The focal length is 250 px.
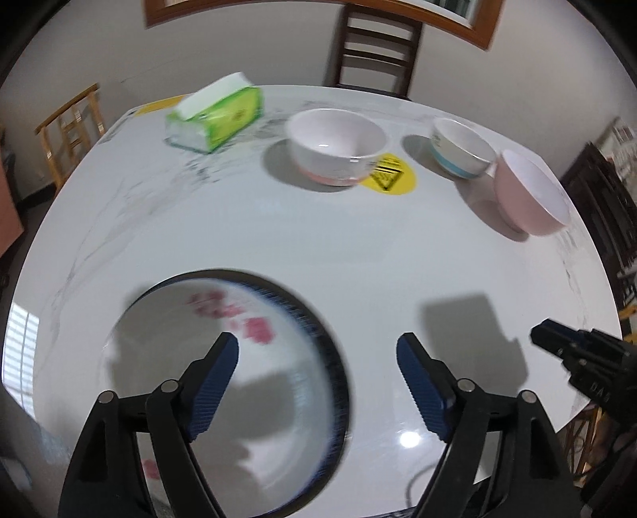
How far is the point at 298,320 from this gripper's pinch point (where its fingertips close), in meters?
0.04

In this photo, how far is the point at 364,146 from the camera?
0.902 ft

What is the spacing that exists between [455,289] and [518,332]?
0.11m

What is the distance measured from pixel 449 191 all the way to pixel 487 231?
0.262ft

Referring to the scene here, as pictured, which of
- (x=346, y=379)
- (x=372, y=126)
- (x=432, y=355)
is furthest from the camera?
(x=372, y=126)

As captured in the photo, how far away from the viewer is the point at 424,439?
15.4 centimetres

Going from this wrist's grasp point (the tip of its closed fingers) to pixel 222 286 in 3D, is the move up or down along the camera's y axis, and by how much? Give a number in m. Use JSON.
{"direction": "up", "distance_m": 0.024}

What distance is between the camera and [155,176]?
27.1 cm

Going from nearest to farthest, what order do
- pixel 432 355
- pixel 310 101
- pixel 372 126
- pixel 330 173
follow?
pixel 432 355 < pixel 330 173 < pixel 372 126 < pixel 310 101

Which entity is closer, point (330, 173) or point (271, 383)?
point (271, 383)

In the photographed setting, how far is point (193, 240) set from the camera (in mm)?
225

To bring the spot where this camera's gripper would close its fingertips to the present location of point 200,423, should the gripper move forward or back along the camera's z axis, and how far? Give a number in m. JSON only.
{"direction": "back", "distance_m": 0.066}

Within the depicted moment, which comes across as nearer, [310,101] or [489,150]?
[489,150]

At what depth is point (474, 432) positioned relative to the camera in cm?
4.8

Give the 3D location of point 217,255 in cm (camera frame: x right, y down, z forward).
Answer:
(-9.5, -1.5, 22.0)

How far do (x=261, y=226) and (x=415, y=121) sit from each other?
0.40 m

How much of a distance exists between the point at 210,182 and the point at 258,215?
0.09 m

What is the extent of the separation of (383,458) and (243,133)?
43.2cm

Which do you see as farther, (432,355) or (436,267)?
(436,267)

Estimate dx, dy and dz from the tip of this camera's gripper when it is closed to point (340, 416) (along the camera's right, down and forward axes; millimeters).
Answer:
(15, 58, 6)

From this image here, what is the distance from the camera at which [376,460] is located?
14.5 cm

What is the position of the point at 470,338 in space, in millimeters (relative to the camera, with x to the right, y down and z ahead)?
(151, 66, 201)

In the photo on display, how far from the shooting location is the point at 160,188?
26.0 cm

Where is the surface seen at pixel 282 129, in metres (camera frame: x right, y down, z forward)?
(-0.055, -0.218, 0.333)

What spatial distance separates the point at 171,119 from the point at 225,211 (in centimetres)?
19.0

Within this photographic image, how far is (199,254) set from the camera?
21.8 centimetres

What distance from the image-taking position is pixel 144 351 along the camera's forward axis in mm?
150
